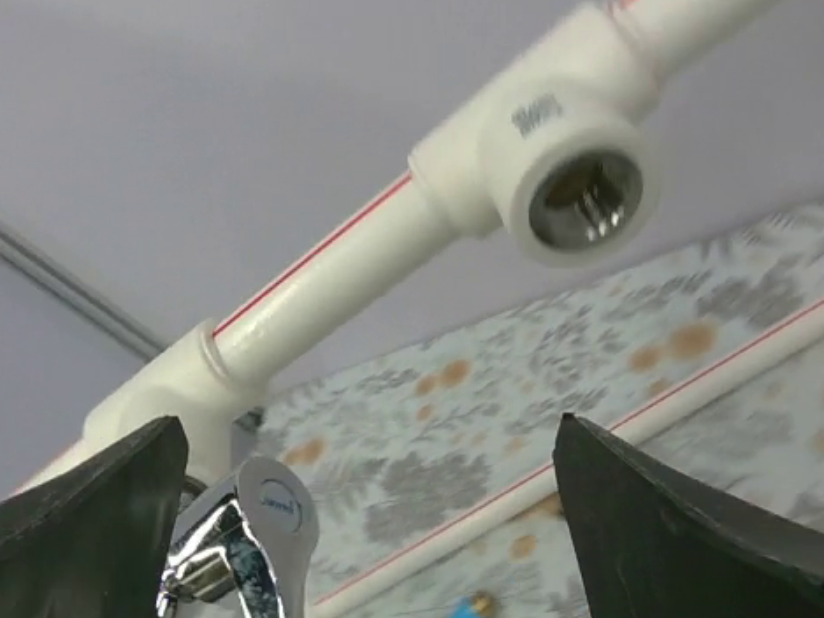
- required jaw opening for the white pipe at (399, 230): 23 mm
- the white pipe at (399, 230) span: 83 mm
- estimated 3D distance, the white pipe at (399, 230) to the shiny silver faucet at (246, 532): 92 mm
